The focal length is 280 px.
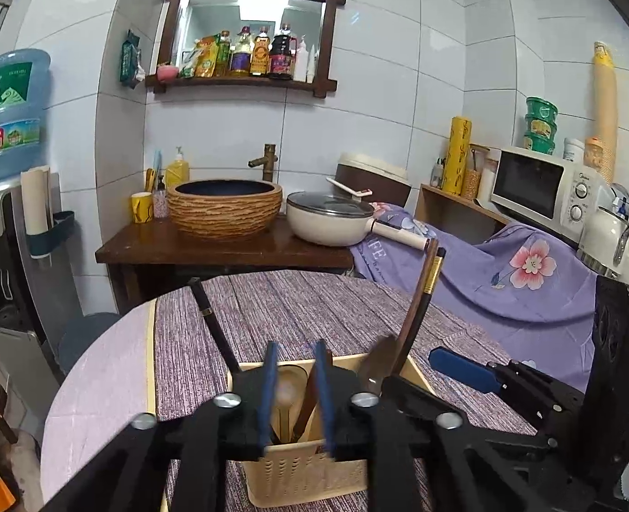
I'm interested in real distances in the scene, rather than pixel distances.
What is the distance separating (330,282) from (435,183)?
3.040 feet

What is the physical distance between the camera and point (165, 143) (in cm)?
96.8

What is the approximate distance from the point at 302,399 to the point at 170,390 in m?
0.22

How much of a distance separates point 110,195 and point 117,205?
0.191 ft

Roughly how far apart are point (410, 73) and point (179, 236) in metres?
1.22

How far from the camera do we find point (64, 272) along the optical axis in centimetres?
64.1

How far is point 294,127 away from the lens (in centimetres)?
107.0

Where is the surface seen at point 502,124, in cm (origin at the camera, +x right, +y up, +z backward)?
(83.9, 59.5, -91.4)

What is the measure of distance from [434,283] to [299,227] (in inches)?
25.26

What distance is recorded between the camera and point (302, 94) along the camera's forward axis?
101.9cm

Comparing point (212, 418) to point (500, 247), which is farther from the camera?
point (500, 247)

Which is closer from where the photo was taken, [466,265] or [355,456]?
[355,456]

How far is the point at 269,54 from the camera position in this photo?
84.4 centimetres

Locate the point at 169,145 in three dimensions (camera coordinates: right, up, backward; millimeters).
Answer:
(-594, 475, -976)

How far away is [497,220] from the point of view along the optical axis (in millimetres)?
830

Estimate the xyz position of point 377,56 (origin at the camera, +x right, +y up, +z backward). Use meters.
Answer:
(0.296, 0.905, -0.994)

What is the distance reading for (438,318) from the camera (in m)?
0.55

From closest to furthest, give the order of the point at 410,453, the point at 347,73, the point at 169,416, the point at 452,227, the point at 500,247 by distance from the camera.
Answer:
the point at 410,453
the point at 169,416
the point at 500,247
the point at 347,73
the point at 452,227

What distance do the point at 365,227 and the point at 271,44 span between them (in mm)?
793

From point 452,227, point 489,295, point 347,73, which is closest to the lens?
point 489,295

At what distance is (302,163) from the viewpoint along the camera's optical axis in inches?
44.83

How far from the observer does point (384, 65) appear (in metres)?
1.02

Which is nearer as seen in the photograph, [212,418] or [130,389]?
[212,418]
